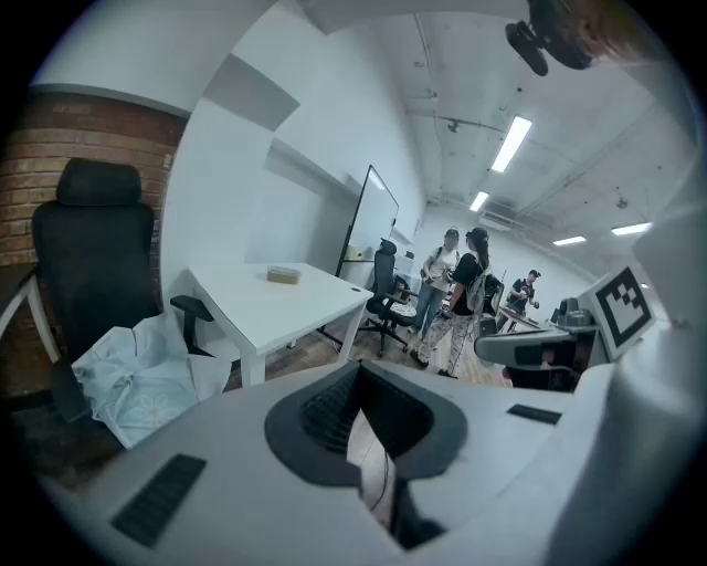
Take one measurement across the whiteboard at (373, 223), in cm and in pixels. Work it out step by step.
Actual size ~ 85.9 cm
Edge pixels: (363, 260), (384, 184)
Size in pixels = sqrt((384 - 363)**2 + (260 - 184)**2) = 79 px
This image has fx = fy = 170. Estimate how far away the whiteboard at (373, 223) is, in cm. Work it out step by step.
Depth = focal length * actual size / size in pixels = 170 * 85.9 / 79 = 184.8 cm
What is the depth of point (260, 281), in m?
0.677
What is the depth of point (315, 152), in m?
0.944
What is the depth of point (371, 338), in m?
1.878
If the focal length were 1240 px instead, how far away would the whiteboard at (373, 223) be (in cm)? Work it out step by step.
Depth = focal length * actual size / size in pixels = 1240 * 85.9 / 79 = 1348.3 cm
